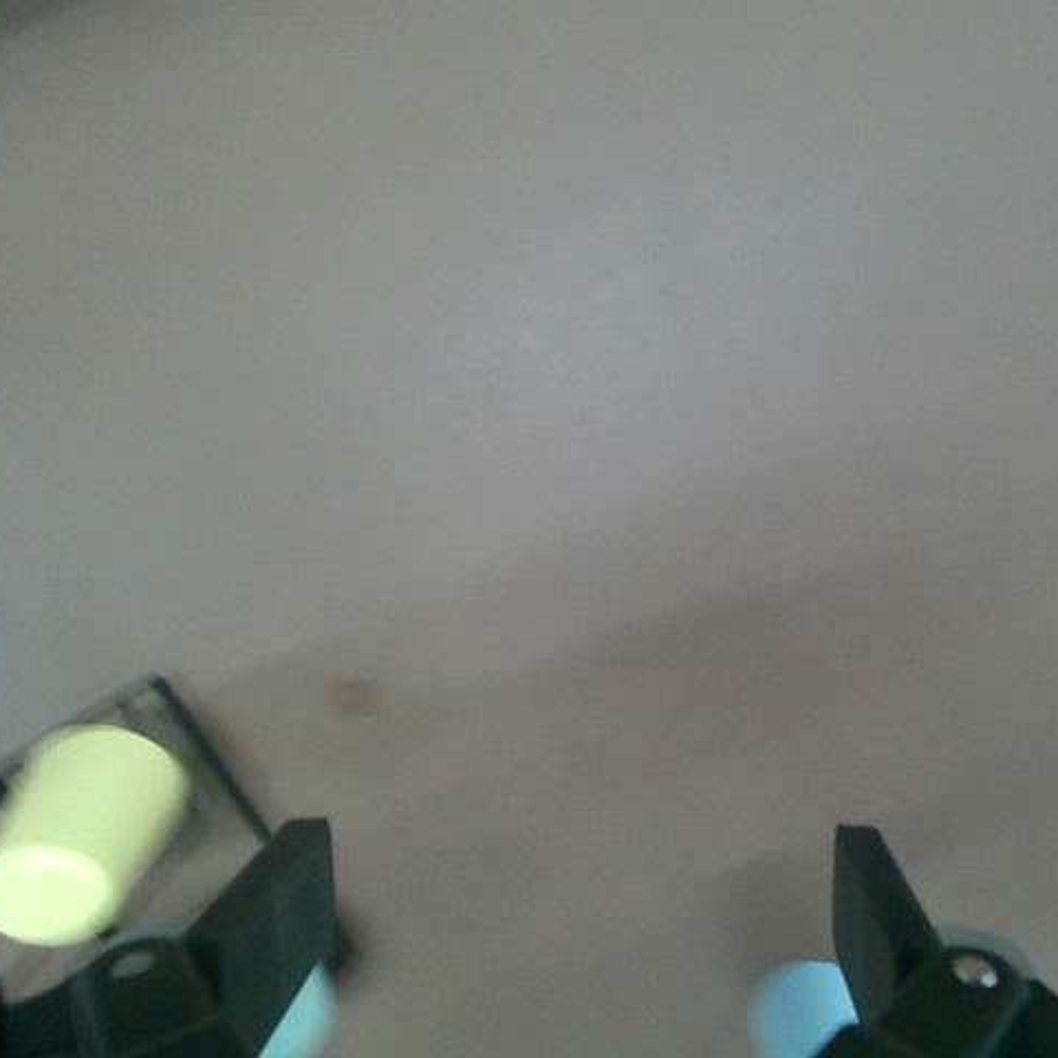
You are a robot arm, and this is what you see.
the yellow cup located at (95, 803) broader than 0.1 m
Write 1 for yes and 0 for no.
0
